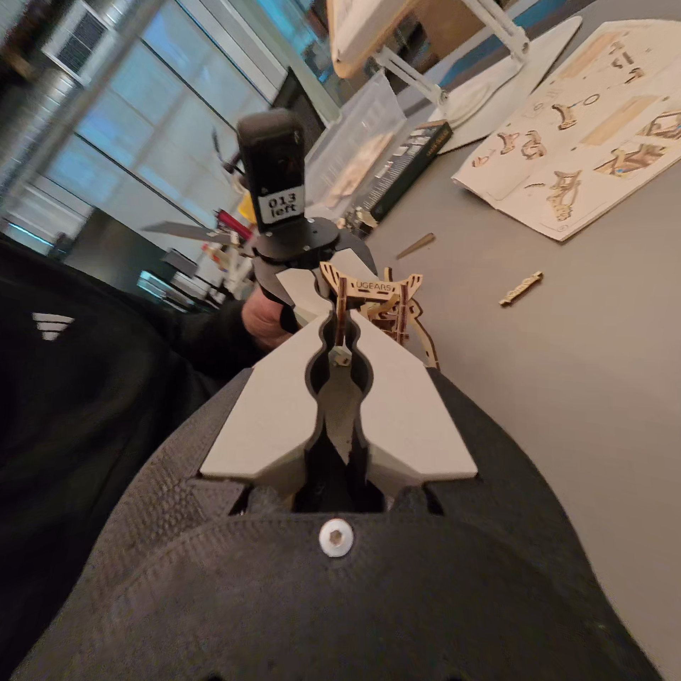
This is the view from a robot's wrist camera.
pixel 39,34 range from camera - 301.6 cm
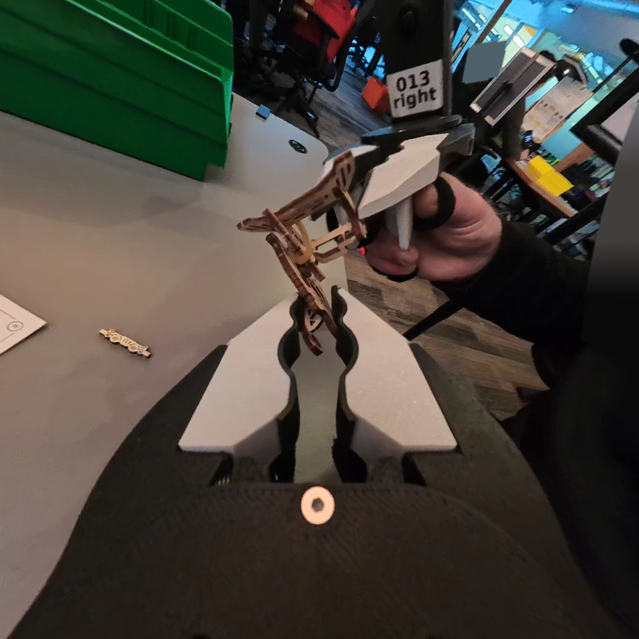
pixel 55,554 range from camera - 11.9 cm
